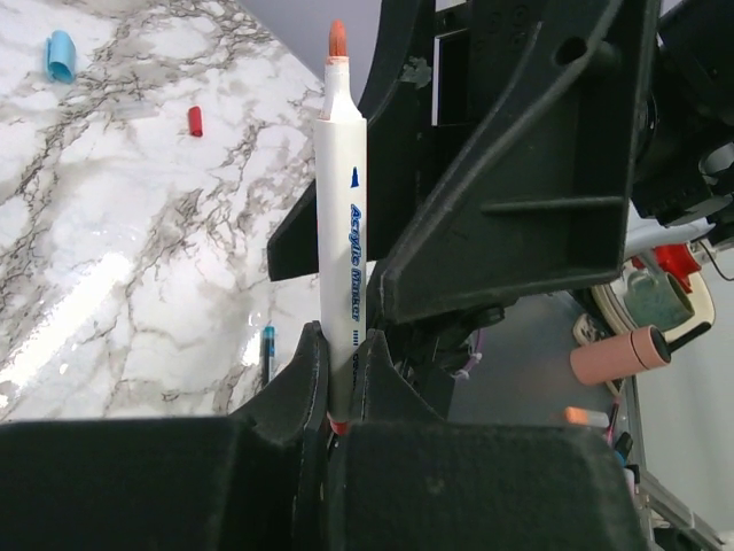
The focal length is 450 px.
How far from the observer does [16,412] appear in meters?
0.287

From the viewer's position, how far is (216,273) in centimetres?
41.5

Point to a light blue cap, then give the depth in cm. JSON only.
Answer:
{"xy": [61, 55], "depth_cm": 38.2}

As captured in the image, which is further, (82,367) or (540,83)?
(82,367)

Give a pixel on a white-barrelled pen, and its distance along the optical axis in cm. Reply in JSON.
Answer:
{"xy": [345, 219], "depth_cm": 11.0}

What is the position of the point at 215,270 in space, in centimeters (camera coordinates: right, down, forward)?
(-14.4, -1.0, 41.6)

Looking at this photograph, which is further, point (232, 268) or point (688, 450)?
point (688, 450)

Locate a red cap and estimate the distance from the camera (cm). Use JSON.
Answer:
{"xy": [196, 121], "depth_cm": 46.6}

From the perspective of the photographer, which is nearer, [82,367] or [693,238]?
[82,367]

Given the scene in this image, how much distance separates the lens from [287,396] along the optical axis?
8.8 centimetres

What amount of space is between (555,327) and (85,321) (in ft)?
2.266

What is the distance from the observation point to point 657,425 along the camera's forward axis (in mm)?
2001

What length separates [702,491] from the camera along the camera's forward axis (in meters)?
1.756

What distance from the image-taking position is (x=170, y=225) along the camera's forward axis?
40.6 cm

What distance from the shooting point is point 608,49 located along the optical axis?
0.116 metres

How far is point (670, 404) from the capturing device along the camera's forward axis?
2005 mm

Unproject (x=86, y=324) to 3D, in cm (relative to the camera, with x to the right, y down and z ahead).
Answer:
(-21.1, 3.2, 33.2)

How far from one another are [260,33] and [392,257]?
61.2 centimetres

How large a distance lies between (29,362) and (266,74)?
17.01 inches

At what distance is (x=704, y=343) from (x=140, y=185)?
239.8 cm
